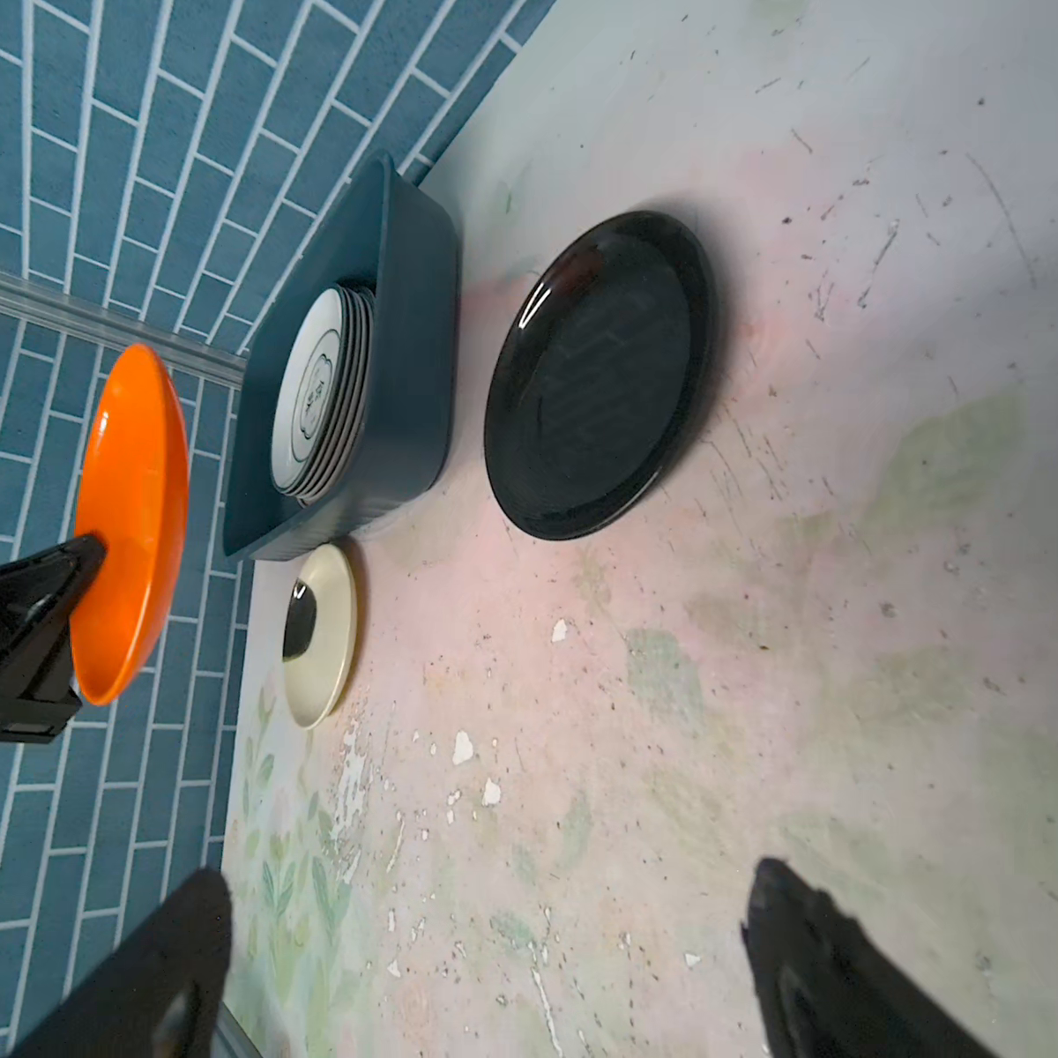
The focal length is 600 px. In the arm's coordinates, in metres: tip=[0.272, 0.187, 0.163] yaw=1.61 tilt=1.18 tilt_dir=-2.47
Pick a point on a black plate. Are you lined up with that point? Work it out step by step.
Black plate: at (601, 368)
Where the gripper would land if lowered vertically: (889, 849)
Offset right in the image ≈ -0.079 m
Offset up in the image ≈ 0.203 m
Image right, in the arm's axes = (cos(yaw), sin(yaw)) = (cos(1.61), sin(1.61)) = (-0.039, 0.999)
Image up, in the arm's axes = (-sin(yaw), cos(yaw)) = (-0.999, -0.039)
Move = offset right * image right + offset up * image up = -0.079 * (-0.039, 0.999) + 0.203 * (-0.999, -0.039) = (-0.200, -0.087) m
Goal = tip + move = (0.272, 0.187) + (-0.200, -0.087) = (0.072, 0.100) m
Length of the move = sqrt((-0.200)^2 + (-0.087)^2) = 0.218 m
Lined up (within 0.02 m)? 0.218 >= 0.02, so no
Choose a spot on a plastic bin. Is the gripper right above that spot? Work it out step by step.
Plastic bin: at (384, 240)
Where the gripper would land if lowered vertically: (889, 849)
Offset right in the image ≈ -0.183 m
Offset up in the image ≈ 0.330 m
Image right, in the arm's axes = (cos(yaw), sin(yaw)) = (cos(1.61), sin(1.61)) = (-0.039, 0.999)
Image up, in the arm's axes = (-sin(yaw), cos(yaw)) = (-0.999, -0.039)
Move = offset right * image right + offset up * image up = -0.183 * (-0.039, 0.999) + 0.330 * (-0.999, -0.039) = (-0.323, -0.196) m
Goal = tip + move = (0.272, 0.187) + (-0.323, -0.196) = (-0.051, -0.009) m
Length of the move = sqrt((-0.323)^2 + (-0.196)^2) = 0.378 m
Lined up (within 0.02 m)? 0.378 >= 0.02, so no
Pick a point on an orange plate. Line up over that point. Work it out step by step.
Orange plate: at (131, 501)
Where the gripper would land if lowered vertically: (889, 849)
Offset right in the image ≈ -0.221 m
Offset up in the image ≈ 0.140 m
Image right, in the arm's axes = (cos(yaw), sin(yaw)) = (cos(1.61), sin(1.61)) = (-0.039, 0.999)
Image up, in the arm's axes = (-sin(yaw), cos(yaw)) = (-0.999, -0.039)
Move = offset right * image right + offset up * image up = -0.221 * (-0.039, 0.999) + 0.140 * (-0.999, -0.039) = (-0.131, -0.226) m
Goal = tip + move = (0.272, 0.187) + (-0.131, -0.226) = (0.141, -0.039) m
Length of the move = sqrt((-0.131)^2 + (-0.226)^2) = 0.261 m
Lined up already (within 0.02 m)? 0.261 >= 0.02, so no
